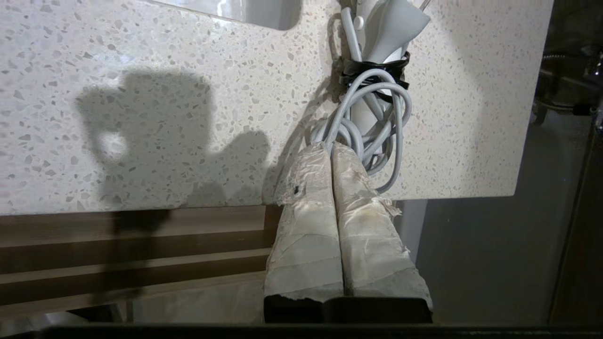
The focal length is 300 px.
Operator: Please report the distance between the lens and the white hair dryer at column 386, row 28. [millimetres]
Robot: Roughly 192 mm.
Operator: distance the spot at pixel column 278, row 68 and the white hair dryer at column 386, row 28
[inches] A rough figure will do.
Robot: Roughly 3 in.
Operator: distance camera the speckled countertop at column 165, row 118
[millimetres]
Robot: Roughly 199 mm.
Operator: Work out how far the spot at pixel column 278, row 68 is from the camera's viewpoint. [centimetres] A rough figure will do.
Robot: Roughly 22 cm.
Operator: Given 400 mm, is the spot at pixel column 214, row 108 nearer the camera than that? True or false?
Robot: True.
